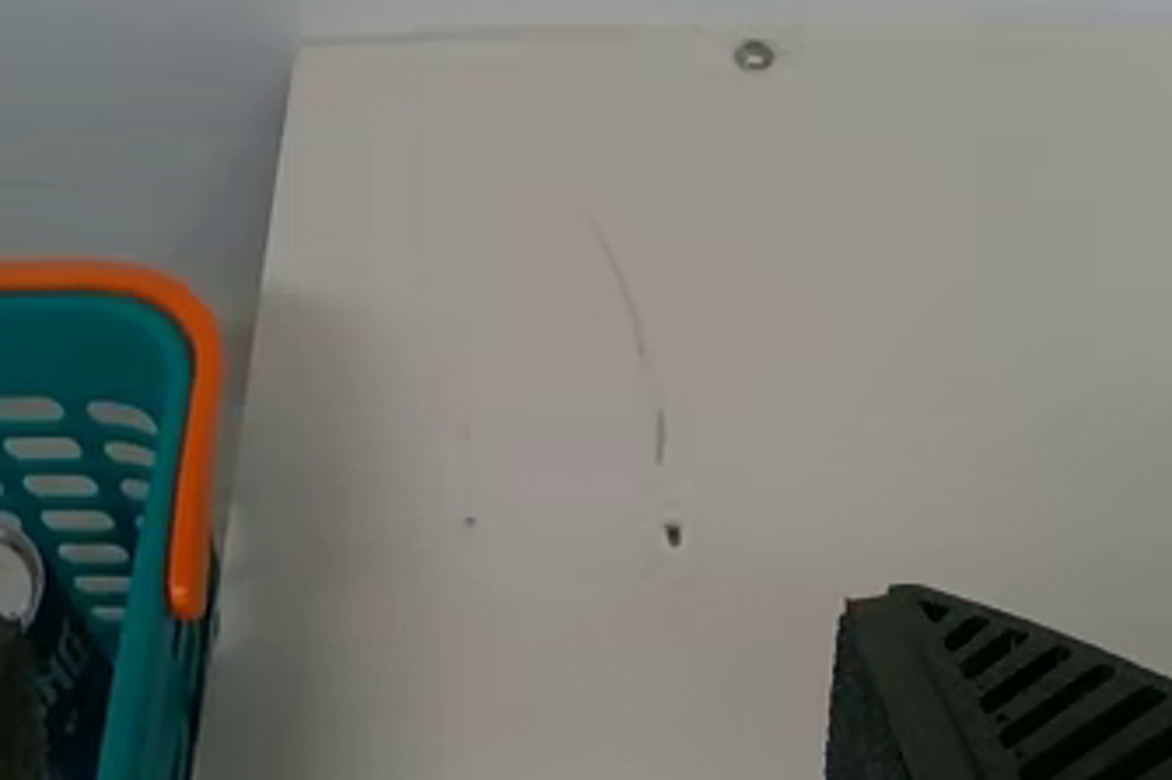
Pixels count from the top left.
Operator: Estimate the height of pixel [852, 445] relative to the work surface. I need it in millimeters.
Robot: 0
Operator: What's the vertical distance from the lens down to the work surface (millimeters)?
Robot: 334
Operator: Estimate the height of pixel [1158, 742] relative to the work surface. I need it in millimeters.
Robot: 244
